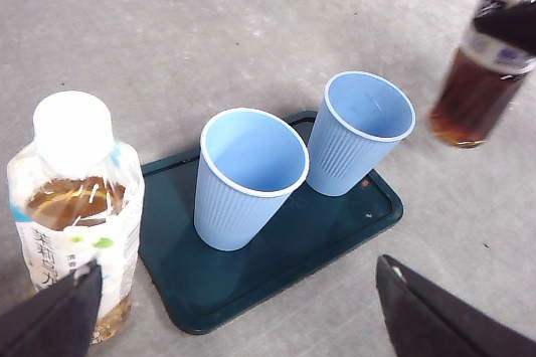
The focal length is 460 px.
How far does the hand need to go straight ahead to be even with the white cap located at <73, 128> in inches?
Around 3.1 inches.
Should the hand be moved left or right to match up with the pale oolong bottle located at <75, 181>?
Left.
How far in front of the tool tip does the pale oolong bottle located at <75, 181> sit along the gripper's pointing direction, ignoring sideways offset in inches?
Around 3.3 inches.
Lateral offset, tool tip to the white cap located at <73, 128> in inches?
Left by 2.8 inches.
